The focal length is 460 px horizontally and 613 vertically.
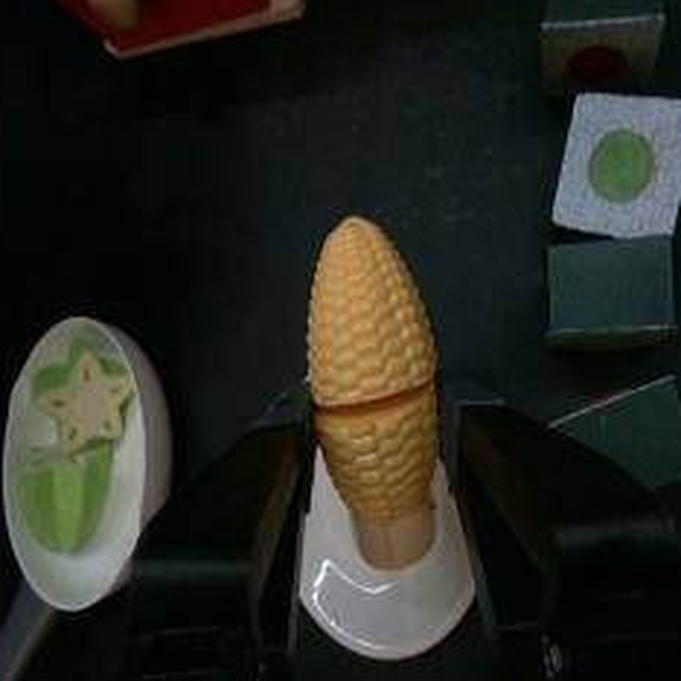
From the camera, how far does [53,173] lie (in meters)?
0.319

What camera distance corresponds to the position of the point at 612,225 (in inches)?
5.88

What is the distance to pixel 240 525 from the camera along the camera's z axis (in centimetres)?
7.7

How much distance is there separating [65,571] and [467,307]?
0.231m

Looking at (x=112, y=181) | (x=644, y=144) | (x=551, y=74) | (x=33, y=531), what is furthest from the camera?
(x=112, y=181)

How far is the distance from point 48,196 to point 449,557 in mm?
314

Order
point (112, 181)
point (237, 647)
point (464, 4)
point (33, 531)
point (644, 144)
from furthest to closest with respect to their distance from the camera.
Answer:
point (112, 181) → point (33, 531) → point (464, 4) → point (644, 144) → point (237, 647)

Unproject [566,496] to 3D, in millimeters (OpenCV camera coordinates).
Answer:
(39, 20, 77)

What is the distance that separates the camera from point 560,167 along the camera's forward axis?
0.581ft

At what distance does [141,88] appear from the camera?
0.288 meters

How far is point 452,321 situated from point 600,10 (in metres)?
0.095

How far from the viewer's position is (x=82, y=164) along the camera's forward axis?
305 millimetres

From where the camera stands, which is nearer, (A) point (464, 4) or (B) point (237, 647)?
(B) point (237, 647)

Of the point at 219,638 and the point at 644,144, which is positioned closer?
the point at 219,638

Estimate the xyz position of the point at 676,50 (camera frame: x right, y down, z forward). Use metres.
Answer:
(0.123, -0.079, 0.162)

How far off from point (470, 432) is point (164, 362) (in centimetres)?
19.6

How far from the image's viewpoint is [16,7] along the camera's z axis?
36.6 centimetres

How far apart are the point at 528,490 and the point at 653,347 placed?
0.363 ft

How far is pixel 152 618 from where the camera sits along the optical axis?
0.232 feet

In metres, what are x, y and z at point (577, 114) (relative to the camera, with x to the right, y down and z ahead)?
(0.085, -0.060, 0.159)

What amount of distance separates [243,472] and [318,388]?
0.119ft

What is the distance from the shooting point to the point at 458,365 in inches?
7.36

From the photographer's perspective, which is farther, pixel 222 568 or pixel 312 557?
pixel 312 557
